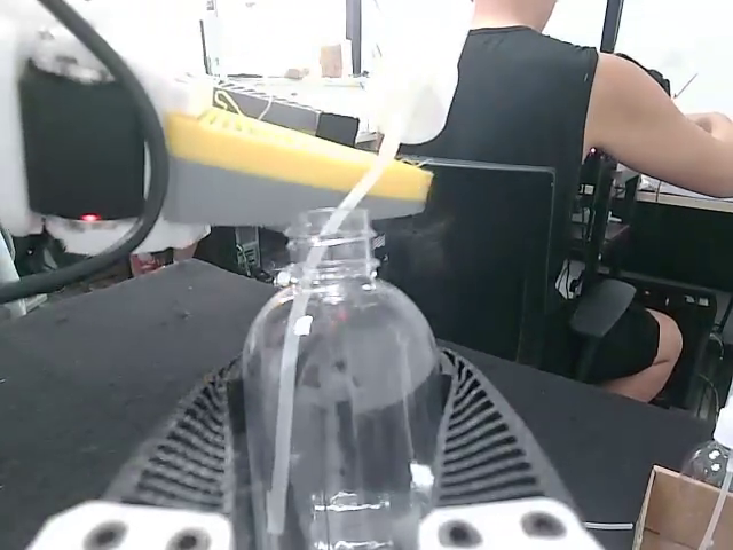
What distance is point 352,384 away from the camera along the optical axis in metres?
0.124

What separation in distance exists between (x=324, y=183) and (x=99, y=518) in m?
0.086

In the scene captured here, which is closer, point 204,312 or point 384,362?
point 384,362

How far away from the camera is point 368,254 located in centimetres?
13.2

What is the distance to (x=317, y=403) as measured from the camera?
12.5cm

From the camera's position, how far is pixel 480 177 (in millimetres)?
814

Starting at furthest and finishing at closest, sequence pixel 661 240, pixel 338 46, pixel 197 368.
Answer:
pixel 338 46
pixel 661 240
pixel 197 368

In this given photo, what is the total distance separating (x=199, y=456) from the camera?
0.353 feet

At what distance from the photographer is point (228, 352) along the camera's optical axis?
589 mm

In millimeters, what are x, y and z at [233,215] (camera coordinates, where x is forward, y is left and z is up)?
(137, 33, 14)

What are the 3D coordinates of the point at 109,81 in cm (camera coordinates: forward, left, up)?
(11.6, 5.6, 4.2)

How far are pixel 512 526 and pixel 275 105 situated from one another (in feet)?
0.473

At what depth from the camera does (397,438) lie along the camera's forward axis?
0.415 ft

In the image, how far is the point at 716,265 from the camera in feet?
5.046

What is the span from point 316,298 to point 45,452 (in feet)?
1.459

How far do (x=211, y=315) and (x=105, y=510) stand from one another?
0.601 meters

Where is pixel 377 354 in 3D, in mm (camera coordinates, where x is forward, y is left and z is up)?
(126, -4, -21)

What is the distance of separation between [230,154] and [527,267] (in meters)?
0.784

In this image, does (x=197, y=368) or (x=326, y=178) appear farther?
(x=197, y=368)

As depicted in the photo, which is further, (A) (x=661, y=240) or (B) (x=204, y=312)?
(A) (x=661, y=240)

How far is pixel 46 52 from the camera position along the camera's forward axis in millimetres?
113

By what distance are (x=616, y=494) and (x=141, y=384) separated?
0.444 meters

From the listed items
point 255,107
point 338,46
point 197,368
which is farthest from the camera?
point 338,46
